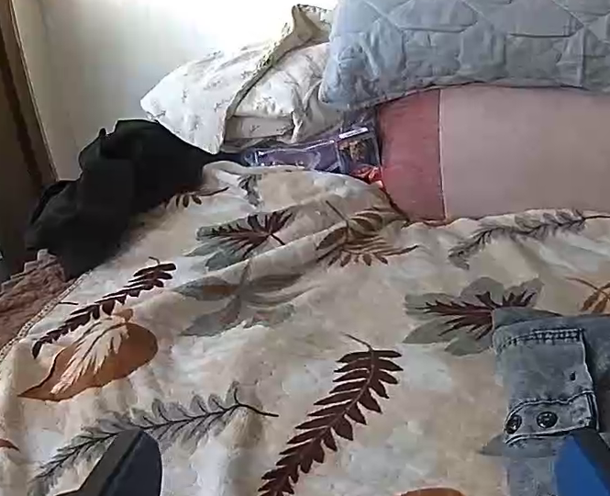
camera-to-pixel (245,263) distance (inches): 26.2
farther object (pixel (221,319) | pixel (129,282)): pixel (129,282)
pixel (17,118) or pixel (98,237) farther away: pixel (17,118)
camera depth of pixel (497,103) (inches): 29.2
